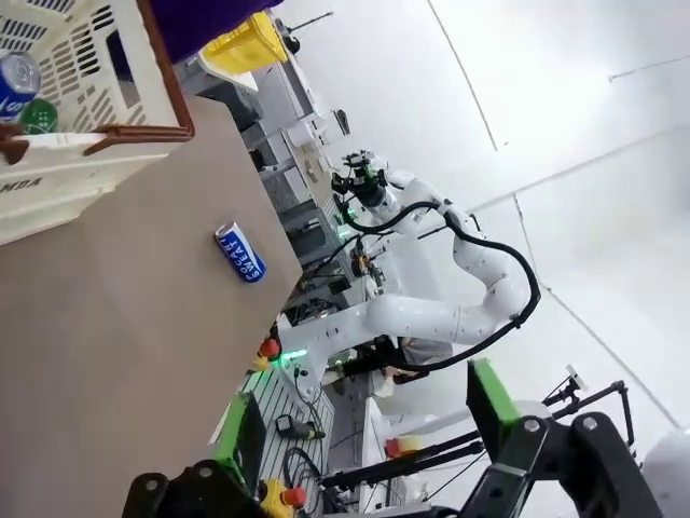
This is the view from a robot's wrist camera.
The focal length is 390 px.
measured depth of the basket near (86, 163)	248 millimeters
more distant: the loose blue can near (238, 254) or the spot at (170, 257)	The loose blue can near (238, 254)
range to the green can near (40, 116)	319 millimeters
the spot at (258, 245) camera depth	967 millimeters
